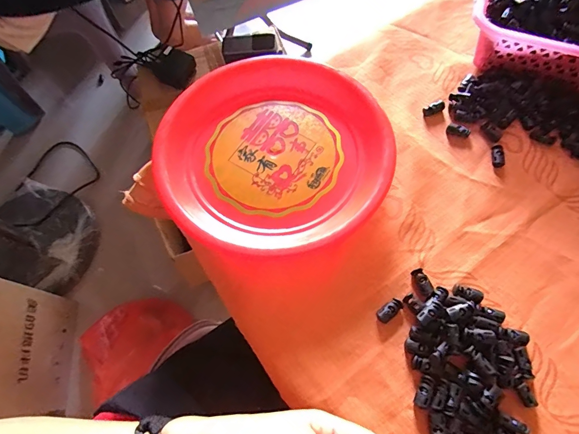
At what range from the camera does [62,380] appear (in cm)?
78.7

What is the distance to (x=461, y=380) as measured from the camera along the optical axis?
0.329 metres

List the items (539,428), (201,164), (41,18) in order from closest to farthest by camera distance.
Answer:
(539,428) < (201,164) < (41,18)

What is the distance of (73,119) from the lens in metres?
1.098

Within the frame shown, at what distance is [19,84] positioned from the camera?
111.0 centimetres

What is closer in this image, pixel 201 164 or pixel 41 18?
pixel 201 164

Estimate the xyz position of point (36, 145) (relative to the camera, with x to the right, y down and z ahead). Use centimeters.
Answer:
(-73.5, -20.7, 106.0)

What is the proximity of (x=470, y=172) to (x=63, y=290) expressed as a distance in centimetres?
89.0

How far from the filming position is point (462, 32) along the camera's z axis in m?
0.520

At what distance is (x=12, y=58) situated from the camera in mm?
1124

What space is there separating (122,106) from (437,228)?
1.001 meters

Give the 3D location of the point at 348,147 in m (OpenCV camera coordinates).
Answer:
(0.068, -0.080, 0.424)

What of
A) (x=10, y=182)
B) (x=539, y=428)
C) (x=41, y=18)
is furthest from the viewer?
(x=10, y=182)

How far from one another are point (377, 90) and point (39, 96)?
1147mm

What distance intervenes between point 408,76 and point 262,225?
11.68 inches

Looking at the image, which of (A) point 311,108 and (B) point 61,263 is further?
(B) point 61,263

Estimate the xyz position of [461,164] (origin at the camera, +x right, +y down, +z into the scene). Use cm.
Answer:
(20.3, -6.2, 43.2)

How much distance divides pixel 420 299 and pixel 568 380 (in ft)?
0.480

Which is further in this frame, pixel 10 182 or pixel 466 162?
pixel 10 182

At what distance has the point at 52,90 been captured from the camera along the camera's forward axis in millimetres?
1156

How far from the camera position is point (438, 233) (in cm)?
39.8

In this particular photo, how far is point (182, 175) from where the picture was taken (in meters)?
0.399

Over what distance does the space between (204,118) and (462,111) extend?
0.320 metres
